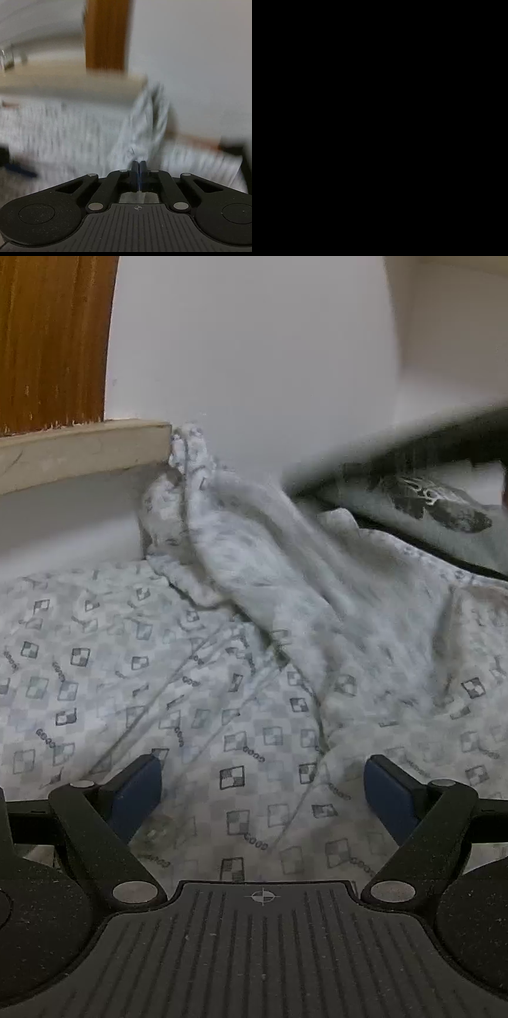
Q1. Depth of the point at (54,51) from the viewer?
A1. 32.9 centimetres

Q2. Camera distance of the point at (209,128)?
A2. 26.1 centimetres

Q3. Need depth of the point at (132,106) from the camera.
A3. 27.5 centimetres

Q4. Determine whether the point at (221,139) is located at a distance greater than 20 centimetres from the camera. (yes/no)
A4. Yes

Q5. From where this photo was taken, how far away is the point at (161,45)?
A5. 19.5 centimetres

